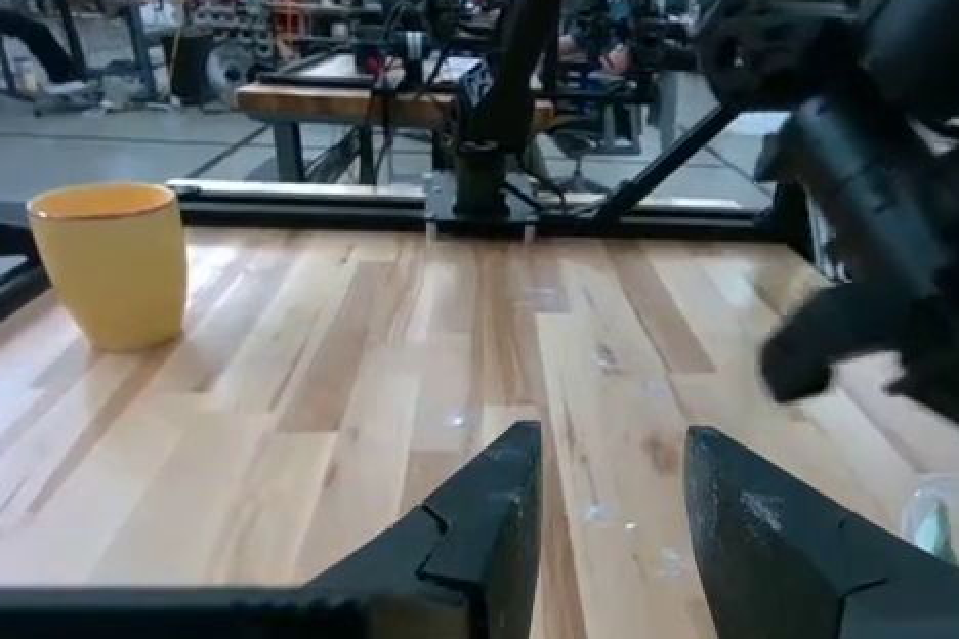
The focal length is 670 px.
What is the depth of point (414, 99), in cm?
162.3
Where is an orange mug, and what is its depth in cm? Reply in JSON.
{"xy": [109, 228], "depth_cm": 42.3}
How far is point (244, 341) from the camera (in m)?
0.496
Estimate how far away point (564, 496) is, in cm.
36.6
